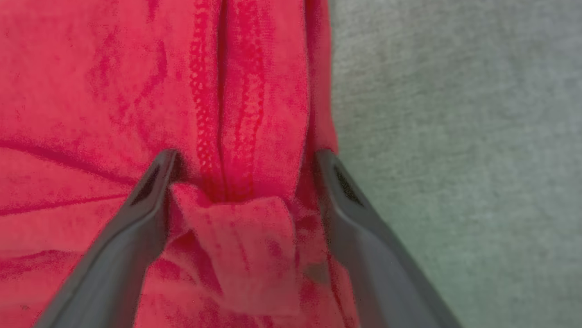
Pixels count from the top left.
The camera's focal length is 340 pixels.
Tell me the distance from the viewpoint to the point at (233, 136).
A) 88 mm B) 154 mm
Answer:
A
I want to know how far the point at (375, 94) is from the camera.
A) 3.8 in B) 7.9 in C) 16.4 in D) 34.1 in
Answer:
A
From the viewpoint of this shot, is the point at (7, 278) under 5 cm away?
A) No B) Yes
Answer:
A
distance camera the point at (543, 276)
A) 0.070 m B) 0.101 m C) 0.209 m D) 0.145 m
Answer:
B
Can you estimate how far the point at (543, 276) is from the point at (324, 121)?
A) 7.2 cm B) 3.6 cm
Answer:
A
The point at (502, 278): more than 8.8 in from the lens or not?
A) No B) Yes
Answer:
A
